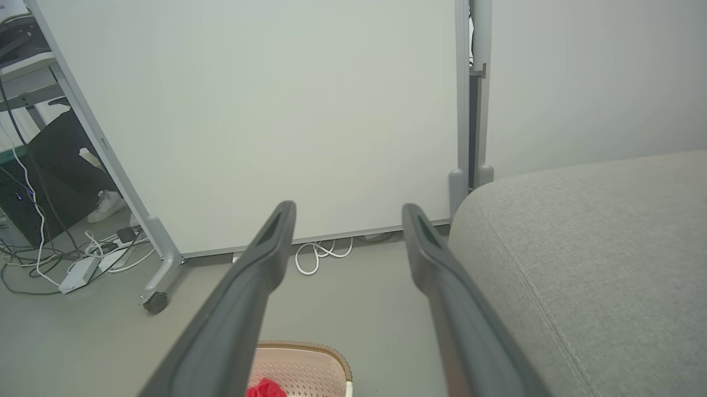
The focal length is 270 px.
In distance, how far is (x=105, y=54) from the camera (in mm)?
640

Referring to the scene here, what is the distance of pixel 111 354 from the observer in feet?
2.331

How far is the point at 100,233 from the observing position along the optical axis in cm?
140.1

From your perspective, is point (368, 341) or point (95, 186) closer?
point (368, 341)

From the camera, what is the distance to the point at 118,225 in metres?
1.447

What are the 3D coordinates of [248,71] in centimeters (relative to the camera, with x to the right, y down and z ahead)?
(-24.7, -30.2, 64.9)

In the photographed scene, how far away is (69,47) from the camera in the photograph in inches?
24.96

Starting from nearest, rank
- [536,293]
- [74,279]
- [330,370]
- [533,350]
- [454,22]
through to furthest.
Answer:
[533,350]
[536,293]
[330,370]
[454,22]
[74,279]

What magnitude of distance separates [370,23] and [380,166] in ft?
1.120

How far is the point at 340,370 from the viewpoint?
42.7cm

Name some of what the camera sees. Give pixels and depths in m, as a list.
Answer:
- basket [309, 367]: 0.476 m

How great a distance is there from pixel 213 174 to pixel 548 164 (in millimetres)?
942

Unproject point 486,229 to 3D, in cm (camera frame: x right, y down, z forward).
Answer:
(18.9, 4.7, 37.6)

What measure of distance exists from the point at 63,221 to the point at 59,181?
0.751 ft

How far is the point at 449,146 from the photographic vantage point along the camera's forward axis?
0.719m

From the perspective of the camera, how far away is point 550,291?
0.254m

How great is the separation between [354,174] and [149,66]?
58.2 centimetres

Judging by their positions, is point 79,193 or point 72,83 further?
point 79,193
